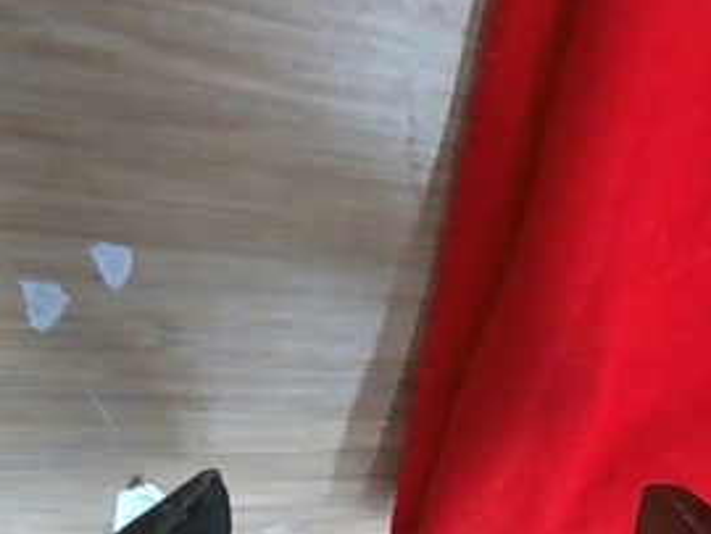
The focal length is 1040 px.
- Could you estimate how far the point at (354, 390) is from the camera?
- I'd say 16.4 centimeters.
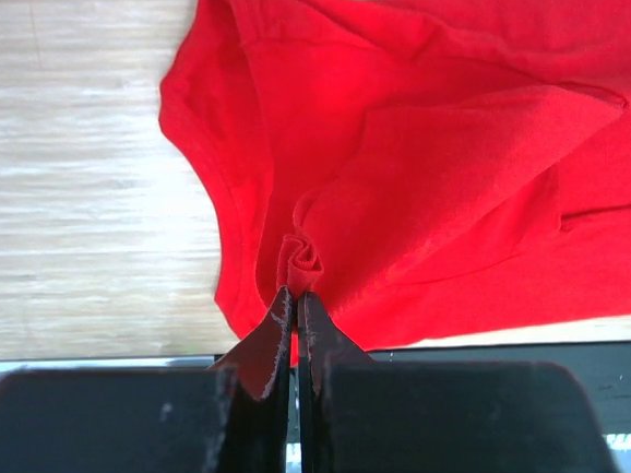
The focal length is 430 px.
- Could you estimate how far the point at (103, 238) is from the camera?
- I'd say 32.2 centimeters.
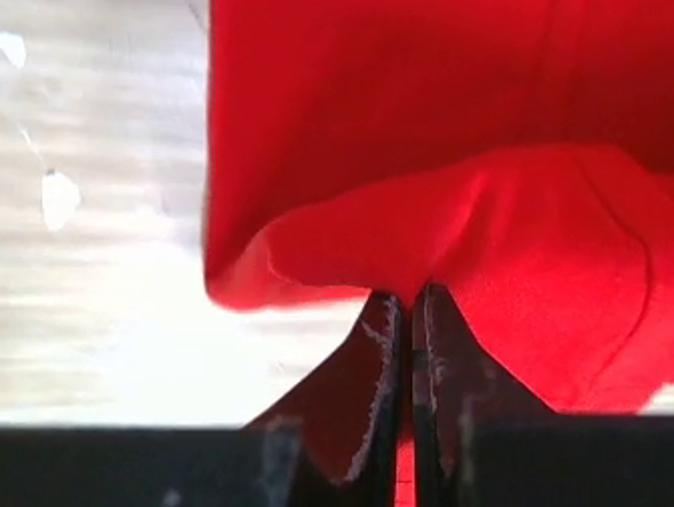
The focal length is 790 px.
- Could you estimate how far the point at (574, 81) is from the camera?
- I'd say 22.0 centimeters.
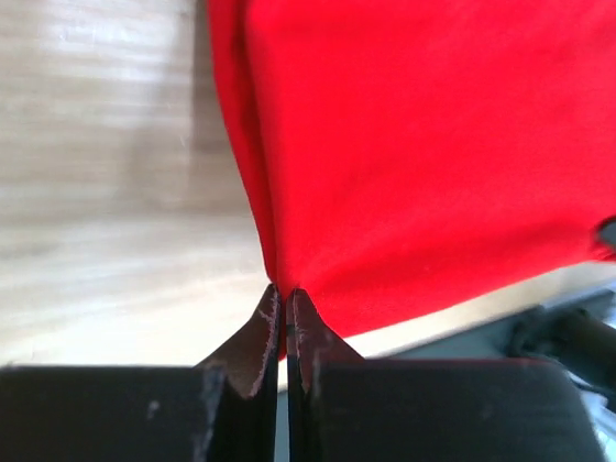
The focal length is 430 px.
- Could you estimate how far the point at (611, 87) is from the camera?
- I'd say 27.4 centimeters.
